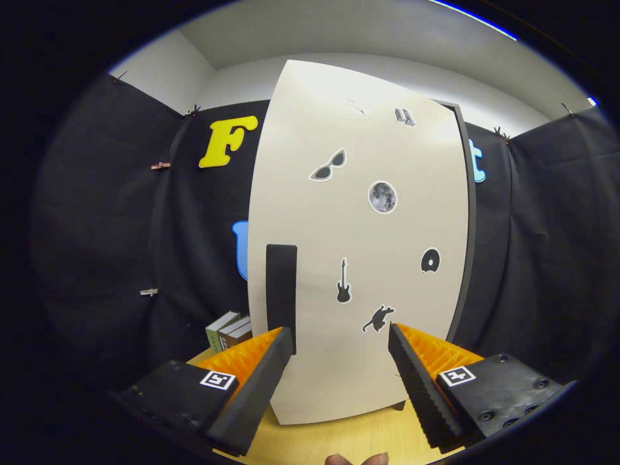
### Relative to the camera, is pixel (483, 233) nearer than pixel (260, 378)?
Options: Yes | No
No

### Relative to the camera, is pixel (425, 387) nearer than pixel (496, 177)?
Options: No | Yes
Yes

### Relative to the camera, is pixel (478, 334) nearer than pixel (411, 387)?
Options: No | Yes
No

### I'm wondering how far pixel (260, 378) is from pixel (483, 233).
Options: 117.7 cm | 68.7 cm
117.7 cm

